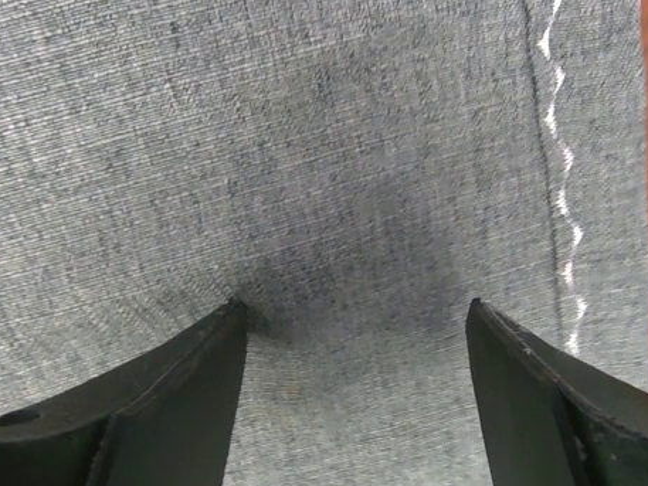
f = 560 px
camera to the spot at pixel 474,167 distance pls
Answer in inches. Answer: 5.8
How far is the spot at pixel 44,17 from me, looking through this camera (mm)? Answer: 129
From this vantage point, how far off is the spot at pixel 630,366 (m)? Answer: 0.170
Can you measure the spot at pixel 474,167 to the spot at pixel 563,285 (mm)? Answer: 46
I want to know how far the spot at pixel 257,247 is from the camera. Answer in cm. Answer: 14.9
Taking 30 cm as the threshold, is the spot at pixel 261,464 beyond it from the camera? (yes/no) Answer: no
